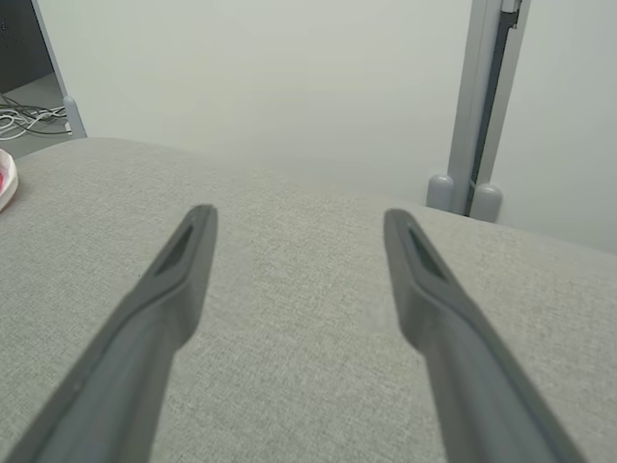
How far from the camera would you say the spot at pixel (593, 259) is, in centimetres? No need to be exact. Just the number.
34
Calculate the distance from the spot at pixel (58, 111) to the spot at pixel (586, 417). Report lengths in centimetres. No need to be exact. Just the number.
192
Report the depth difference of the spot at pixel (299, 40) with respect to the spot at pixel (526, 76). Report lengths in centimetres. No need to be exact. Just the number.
13
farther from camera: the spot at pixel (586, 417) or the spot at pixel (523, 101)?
spot at pixel (523, 101)
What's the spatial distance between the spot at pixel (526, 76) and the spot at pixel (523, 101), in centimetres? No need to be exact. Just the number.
3
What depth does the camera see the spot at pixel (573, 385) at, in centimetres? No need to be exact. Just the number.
23
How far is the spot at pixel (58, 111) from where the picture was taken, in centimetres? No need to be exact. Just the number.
165
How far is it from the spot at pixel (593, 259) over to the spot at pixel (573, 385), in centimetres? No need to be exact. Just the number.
15
